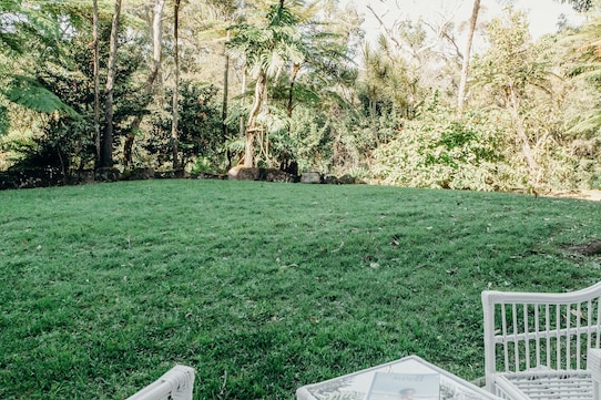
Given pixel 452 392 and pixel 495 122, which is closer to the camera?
pixel 452 392

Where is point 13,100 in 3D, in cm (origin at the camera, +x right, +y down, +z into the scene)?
(-361, -129, 715)

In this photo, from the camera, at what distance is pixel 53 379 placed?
241cm

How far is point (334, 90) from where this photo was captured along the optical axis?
1011 cm

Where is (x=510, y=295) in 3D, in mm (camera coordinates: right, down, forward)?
(680, 305, 1731)

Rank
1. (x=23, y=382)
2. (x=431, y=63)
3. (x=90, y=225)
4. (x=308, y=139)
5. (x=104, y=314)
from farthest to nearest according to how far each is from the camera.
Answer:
(x=431, y=63) → (x=308, y=139) → (x=90, y=225) → (x=104, y=314) → (x=23, y=382)

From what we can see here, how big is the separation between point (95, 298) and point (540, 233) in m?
3.33

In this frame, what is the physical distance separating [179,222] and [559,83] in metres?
7.65

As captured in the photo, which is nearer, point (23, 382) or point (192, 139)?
point (23, 382)

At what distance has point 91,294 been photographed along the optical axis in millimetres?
3302

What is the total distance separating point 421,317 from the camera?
9.78 ft

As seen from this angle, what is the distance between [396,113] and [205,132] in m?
3.58

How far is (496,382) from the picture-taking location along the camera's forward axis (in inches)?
65.8

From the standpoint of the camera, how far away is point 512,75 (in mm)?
8070

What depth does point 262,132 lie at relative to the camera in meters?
9.07

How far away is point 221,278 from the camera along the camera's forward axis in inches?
140

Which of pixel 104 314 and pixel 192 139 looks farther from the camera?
pixel 192 139

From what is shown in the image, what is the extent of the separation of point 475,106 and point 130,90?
553 centimetres

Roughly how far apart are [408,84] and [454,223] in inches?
250

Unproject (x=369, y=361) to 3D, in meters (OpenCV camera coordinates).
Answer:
(0.33, 0.74, 2.55)

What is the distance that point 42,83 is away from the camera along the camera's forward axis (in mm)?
8088

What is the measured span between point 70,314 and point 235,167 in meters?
6.05

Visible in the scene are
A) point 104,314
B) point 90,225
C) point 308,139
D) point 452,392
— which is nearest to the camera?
point 452,392
